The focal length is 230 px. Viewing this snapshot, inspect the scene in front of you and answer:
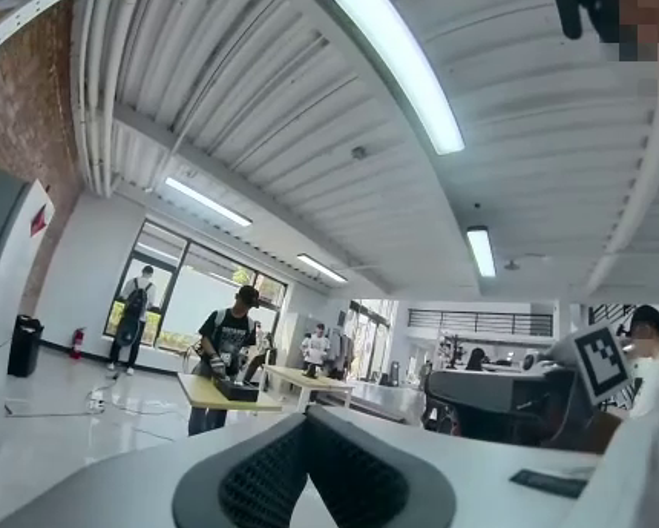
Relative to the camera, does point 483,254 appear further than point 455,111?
Yes

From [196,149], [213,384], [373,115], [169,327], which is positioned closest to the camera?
[213,384]

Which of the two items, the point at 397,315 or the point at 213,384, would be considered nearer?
the point at 213,384

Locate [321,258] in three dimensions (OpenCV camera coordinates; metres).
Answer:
(-0.157, -0.105, 4.433)

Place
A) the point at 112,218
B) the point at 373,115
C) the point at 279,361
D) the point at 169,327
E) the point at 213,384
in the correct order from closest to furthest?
the point at 213,384 < the point at 373,115 < the point at 112,218 < the point at 169,327 < the point at 279,361

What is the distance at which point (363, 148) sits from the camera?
81.57 inches

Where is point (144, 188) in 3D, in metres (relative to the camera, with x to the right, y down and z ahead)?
(-2.932, -1.335, 3.114)

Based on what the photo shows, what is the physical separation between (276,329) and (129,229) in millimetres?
3302

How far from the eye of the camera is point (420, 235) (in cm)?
314.5

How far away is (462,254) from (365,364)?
2.780 m

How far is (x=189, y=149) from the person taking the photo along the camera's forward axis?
7.398 feet

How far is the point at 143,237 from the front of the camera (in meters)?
3.292

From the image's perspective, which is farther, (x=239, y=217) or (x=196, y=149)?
(x=239, y=217)

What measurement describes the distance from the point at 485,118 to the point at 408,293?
3.533 metres

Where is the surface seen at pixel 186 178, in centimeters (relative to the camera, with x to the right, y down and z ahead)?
(-192.9, -122.8, 284.0)

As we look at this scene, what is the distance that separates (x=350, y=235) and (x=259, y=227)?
1.532 metres

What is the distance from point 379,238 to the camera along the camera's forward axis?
3488mm

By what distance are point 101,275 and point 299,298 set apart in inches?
139.31

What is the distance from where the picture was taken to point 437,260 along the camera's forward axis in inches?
143.55

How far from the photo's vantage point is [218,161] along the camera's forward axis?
2.504 m

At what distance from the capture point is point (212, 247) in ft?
13.818

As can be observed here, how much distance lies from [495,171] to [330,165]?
156.7 centimetres

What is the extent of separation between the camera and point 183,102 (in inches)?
69.06
